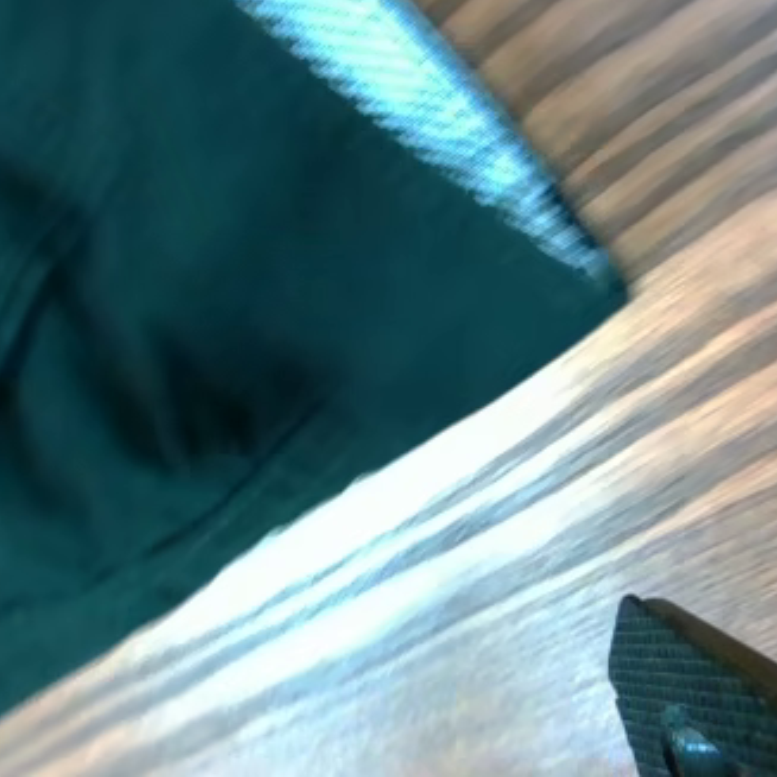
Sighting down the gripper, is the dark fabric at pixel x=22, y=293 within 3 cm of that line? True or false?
false
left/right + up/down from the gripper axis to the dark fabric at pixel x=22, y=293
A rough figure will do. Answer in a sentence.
The sideways and vertical offset from the gripper's axis to the dark fabric at pixel x=22, y=293 is 5 cm to the left and 3 cm up.
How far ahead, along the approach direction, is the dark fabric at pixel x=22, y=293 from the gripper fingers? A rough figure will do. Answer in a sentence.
In the pointing direction, the distance still to close between the jaws and the dark fabric at pixel x=22, y=293 is 5 cm.
